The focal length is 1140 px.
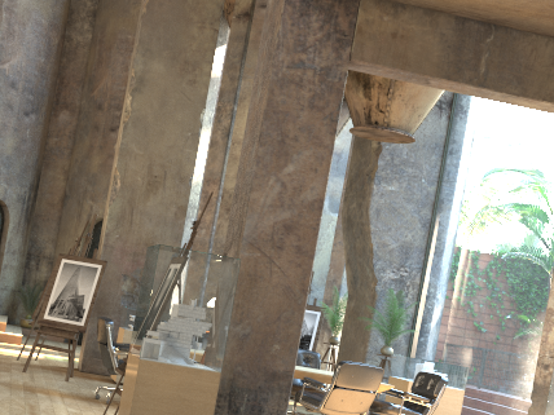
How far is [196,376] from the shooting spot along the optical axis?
7.98 metres

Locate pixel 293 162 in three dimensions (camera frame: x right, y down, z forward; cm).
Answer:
(12, -35, 918)

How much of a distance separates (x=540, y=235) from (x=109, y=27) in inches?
632

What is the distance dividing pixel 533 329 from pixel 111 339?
83.6 ft

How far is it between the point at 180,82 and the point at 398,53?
23.1ft

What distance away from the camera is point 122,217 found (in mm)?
15767

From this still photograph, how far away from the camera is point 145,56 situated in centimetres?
1598

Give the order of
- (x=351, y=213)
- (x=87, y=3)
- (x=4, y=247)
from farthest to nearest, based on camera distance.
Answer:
(x=87, y=3)
(x=4, y=247)
(x=351, y=213)

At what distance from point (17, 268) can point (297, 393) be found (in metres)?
12.8

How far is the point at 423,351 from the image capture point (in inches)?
1151

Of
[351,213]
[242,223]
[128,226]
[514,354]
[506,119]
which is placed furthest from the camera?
[514,354]

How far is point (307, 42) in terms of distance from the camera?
9.26 meters

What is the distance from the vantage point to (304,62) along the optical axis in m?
9.25

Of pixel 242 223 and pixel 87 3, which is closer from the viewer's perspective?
pixel 242 223

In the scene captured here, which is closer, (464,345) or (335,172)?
(335,172)

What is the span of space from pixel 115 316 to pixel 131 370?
7.53m

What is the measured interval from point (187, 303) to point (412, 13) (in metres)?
46.0

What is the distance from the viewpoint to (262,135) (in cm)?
913

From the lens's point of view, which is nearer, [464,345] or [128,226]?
[128,226]

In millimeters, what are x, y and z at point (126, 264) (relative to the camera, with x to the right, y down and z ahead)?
(-2098, 793, 15739)

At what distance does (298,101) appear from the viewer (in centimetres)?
922

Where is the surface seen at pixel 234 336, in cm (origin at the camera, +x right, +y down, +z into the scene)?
(-33, 103, 898)

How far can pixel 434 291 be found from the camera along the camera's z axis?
29382 millimetres
